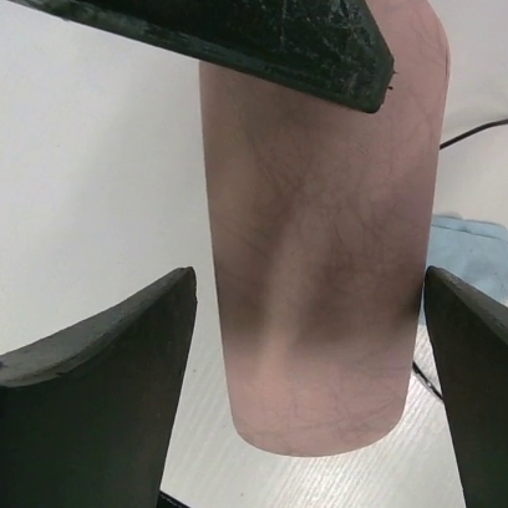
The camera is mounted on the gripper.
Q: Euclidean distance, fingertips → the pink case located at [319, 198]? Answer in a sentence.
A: From the end effector fingertips to the pink case located at [319, 198] it is 0.035 m.
